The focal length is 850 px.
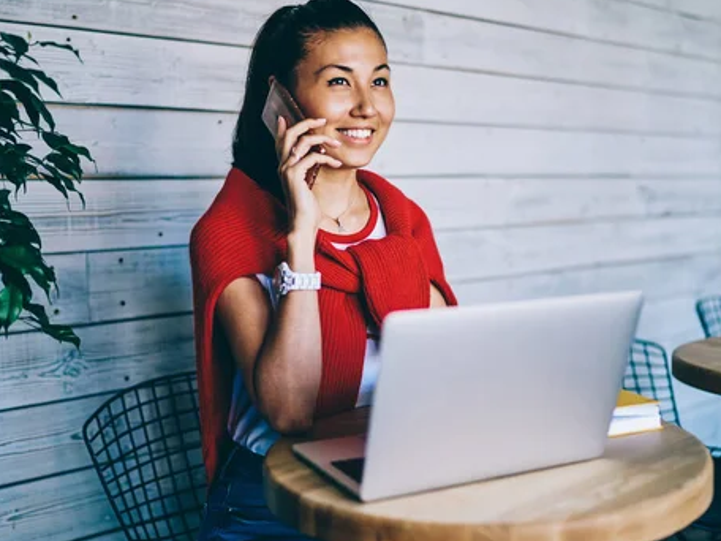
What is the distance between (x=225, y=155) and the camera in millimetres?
2176

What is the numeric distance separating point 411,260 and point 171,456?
83cm

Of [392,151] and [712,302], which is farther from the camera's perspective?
[712,302]

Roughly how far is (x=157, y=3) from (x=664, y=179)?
87.4 inches

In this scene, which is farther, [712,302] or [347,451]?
[712,302]

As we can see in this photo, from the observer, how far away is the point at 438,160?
2.61 meters

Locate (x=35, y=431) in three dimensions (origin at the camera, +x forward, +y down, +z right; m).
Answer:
(1.90, 0.35, -0.71)

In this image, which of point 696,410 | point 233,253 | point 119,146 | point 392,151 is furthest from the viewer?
point 696,410

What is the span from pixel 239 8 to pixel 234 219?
0.83 meters

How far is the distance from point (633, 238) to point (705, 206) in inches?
22.3

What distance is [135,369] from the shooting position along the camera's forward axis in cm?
204

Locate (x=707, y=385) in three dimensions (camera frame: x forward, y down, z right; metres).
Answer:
(1.80, 0.25, 0.74)

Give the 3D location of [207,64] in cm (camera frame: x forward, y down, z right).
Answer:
(212, -51, -37)

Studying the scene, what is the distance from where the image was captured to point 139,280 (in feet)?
6.70

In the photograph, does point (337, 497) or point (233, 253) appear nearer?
point (337, 497)

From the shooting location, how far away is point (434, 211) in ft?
8.54

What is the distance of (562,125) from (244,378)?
6.24ft

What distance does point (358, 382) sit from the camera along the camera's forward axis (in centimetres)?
155

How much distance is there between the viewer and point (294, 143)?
1.55 m

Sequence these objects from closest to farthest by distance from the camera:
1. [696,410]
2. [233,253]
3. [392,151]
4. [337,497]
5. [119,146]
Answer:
[337,497]
[233,253]
[119,146]
[392,151]
[696,410]

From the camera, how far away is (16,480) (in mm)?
1875

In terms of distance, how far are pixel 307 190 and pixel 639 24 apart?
2269 millimetres

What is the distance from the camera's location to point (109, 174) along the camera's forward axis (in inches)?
77.6
